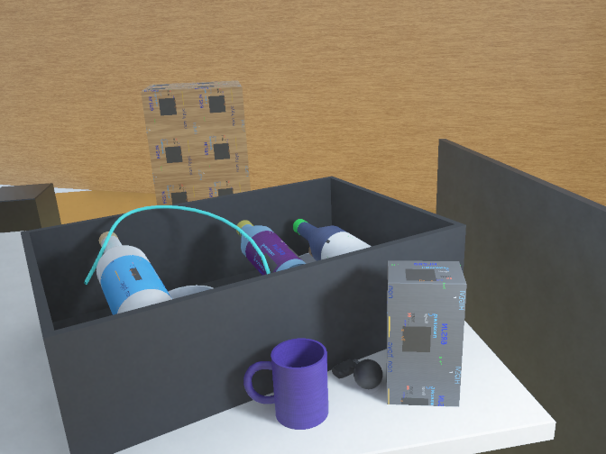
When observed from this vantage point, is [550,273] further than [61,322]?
Yes

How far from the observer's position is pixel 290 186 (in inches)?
43.81

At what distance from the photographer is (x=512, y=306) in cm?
121.8

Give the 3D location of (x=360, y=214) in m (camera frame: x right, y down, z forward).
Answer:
(0.116, -0.024, 1.079)

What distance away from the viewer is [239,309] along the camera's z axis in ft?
2.220

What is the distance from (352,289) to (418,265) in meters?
0.114

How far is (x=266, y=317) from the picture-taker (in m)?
0.700

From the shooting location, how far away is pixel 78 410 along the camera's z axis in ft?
2.005

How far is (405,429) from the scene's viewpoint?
654 millimetres

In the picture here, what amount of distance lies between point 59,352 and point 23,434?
18.7 cm

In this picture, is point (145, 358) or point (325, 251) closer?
point (145, 358)

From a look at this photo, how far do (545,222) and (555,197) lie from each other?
0.209 ft

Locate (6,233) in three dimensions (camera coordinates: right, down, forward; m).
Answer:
(-0.765, 0.018, 1.434)

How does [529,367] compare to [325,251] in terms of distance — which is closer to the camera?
[325,251]

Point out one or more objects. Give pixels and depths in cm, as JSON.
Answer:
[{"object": "box", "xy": [425, 332], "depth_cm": 65.7}, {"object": "ball", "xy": [368, 374], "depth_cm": 71.2}]

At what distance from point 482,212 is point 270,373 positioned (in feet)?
2.645

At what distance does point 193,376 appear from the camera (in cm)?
67.1

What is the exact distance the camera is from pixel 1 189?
2.546m
